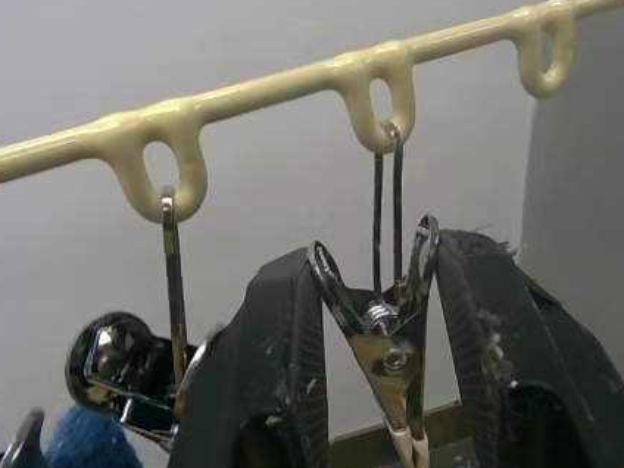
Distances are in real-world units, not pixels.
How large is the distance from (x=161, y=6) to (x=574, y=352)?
635 mm

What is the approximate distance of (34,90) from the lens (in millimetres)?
618

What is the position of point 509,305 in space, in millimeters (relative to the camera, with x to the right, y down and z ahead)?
(26, 9, 75)

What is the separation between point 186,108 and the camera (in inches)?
4.52

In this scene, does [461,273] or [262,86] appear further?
[262,86]

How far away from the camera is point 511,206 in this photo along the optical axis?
0.827 m

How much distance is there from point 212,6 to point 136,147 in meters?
0.572

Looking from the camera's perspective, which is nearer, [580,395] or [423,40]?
[580,395]

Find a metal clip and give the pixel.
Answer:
(381, 318)

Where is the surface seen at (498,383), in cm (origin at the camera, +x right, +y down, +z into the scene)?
(2.1, 1.7, 6.6)

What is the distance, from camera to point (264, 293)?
0.282 ft

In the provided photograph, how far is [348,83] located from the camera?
122 millimetres

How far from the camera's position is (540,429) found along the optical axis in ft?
0.215

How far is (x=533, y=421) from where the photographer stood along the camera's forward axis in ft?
0.215

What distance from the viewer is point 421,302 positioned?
0.107m

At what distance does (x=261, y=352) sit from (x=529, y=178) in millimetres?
804
